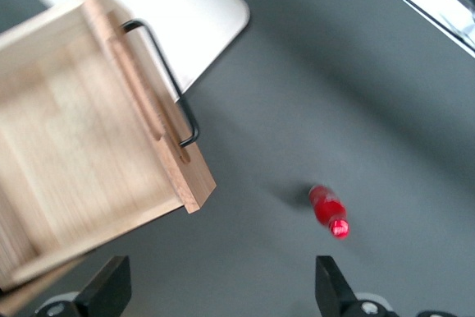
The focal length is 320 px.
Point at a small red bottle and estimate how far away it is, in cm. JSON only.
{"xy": [329, 209], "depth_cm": 51.4}
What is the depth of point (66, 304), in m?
0.103
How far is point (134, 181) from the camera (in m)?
0.463
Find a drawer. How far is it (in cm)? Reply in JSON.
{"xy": [81, 160], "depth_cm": 46.7}
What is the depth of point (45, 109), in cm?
46.2
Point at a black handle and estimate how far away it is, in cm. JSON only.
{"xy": [132, 25], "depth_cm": 38.0}
